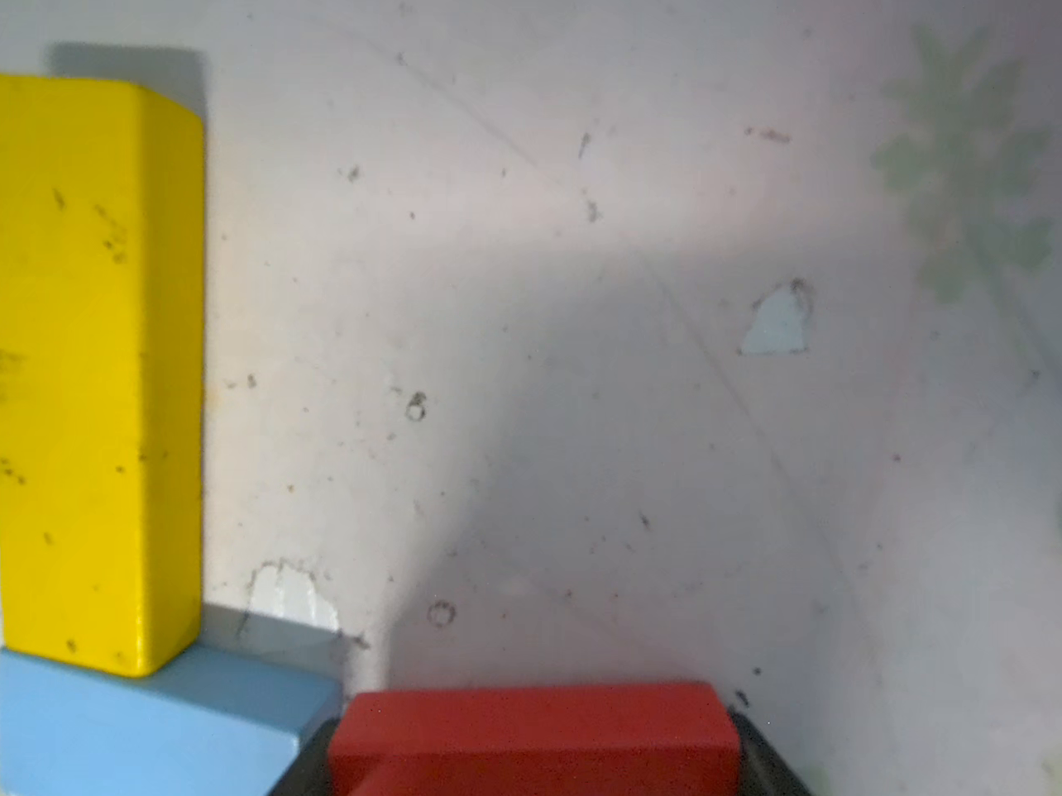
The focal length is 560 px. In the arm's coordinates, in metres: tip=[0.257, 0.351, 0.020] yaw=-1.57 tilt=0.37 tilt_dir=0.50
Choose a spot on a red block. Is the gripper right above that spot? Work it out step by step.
Red block: pixel (552, 793)
Where the gripper would land: (519, 733)
Gap right in the image ≈ 0.008 m
Gap up in the image ≈ 0.002 m
Image right, in the arm's axes = (cos(yaw), sin(yaw)) = (cos(-1.57), sin(-1.57)) = (0.001, -1.000)
Image up, in the arm's axes = (-sin(yaw), cos(yaw)) = (1.000, 0.001)
Move = gap right × image right + gap up × image up = 0.008 × (0.001, -1.000) + 0.002 × (1.000, 0.001) = (0.002, -0.008) m
New position = tip + move = (0.257, 0.351) + (0.002, -0.008) = (0.259, 0.343) m
Distance to move = √(0.002² + (-0.008)²) = 0.008 m
Lined up (within 0.02 m)? 0.008 < 0.02, so yes
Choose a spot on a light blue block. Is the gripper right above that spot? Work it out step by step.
Light blue block: pixel (161, 755)
Where the gripper would land: (519, 733)
Gap right in the image ≈ -0.060 m
Gap up in the image ≈ -0.005 m
Image right, in the arm's axes = (cos(yaw), sin(yaw)) = (cos(-1.57), sin(-1.57)) = (0.001, -1.000)
Image up, in the arm's axes = (-sin(yaw), cos(yaw)) = (1.000, 0.001)
Move = gap right × image right + gap up × image up = -0.060 × (0.001, -1.000) + (-0.005) × (1.000, 0.001) = (-0.005, 0.060) m
New position = tip + move = (0.257, 0.351) + (-0.005, 0.060) = (0.252, 0.411) m
Distance to move = √((-0.005)² + 0.060²) = 0.060 m
Lined up (within 0.02 m)? 0.060 ≥ 0.02, so no
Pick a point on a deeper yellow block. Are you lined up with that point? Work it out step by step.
Deeper yellow block: pixel (90, 152)
Where the gripper would land: (519, 733)
Gap right in the image ≈ -0.064 m
Gap up in the image ≈ 0.087 m
Image right, in the arm's axes = (cos(yaw), sin(yaw)) = (cos(-1.57), sin(-1.57)) = (0.001, -1.000)
Image up, in the arm's axes = (-sin(yaw), cos(yaw)) = (1.000, 0.001)
Move = gap right × image right + gap up × image up = -0.064 × (0.001, -1.000) + 0.087 × (1.000, 0.001) = (0.087, 0.064) m
New position = tip + move = (0.257, 0.351) + (0.087, 0.064) = (0.344, 0.415) m
Distance to move = √(0.087² + 0.064²) = 0.108 m
Lined up (within 0.02 m)? 0.108 ≥ 0.02, so no
